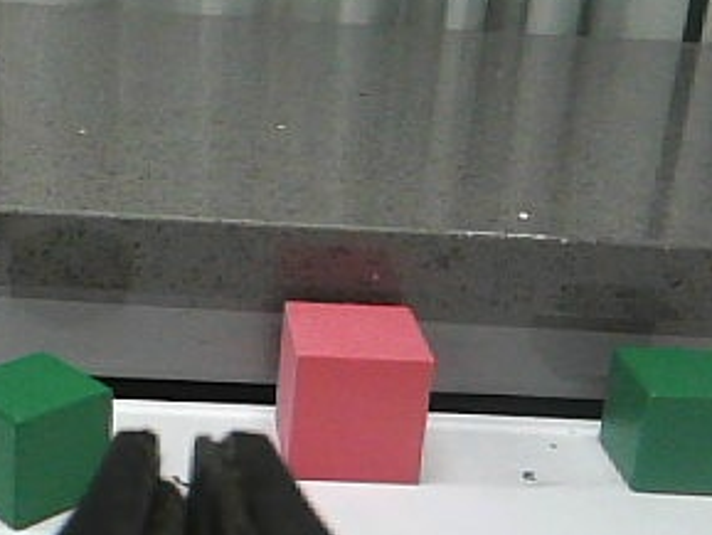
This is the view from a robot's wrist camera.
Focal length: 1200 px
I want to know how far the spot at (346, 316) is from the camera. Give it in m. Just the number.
0.556
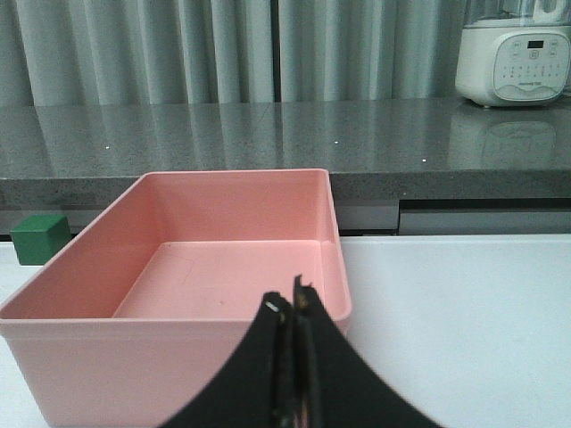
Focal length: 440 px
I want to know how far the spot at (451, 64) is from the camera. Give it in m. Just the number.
1.133
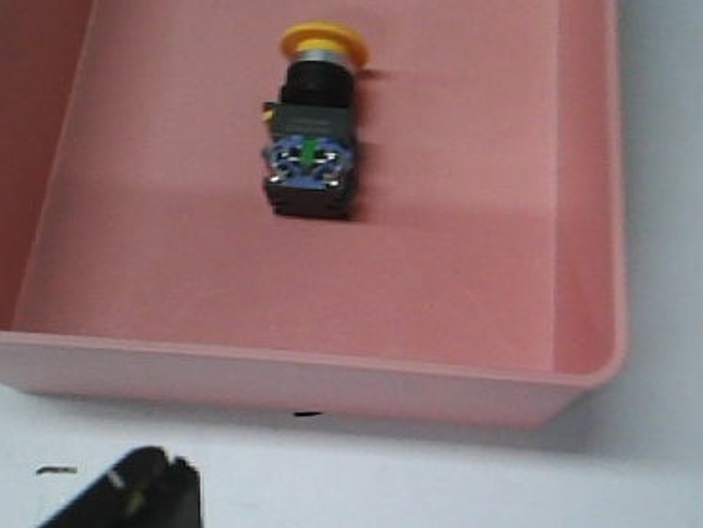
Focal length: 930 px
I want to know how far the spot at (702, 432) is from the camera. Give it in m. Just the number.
0.358
